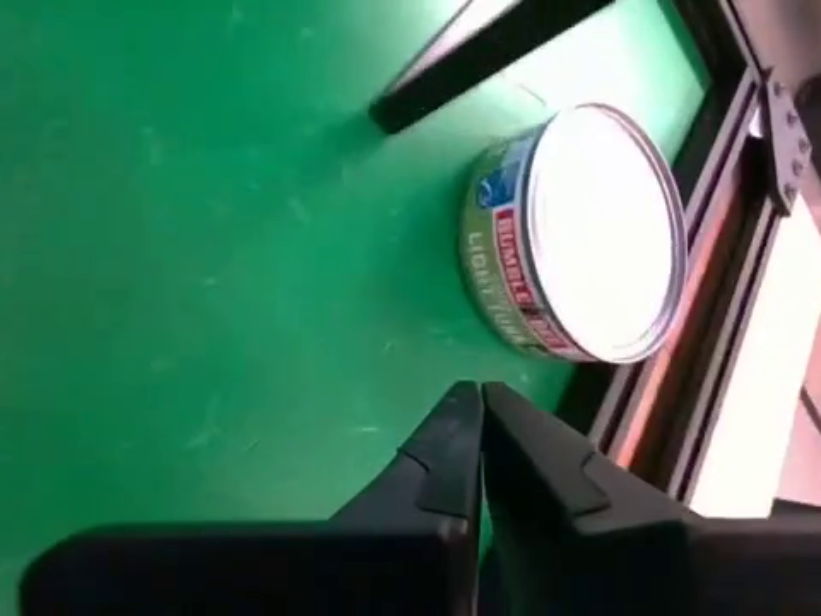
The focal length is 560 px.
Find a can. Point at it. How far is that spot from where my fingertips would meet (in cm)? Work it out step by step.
Where the fingertips would meet: pixel (488, 403), depth ≈ 10.9 cm
Can: pixel (573, 236), depth ≈ 18.8 cm
Forward = object depth − fingertip depth = 18.8 − 10.9 = 7.9 cm
Right of the fingertips ≈ 3.7 cm
Down from the fingertips ≈ -4.3 cm
Total distance = √(forward² + right² + down²) = √(7.9² + 3.7² + (-4.3)²) = 9.7 cm
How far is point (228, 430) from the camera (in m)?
0.143
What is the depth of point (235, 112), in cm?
15.0
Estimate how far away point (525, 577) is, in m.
0.076
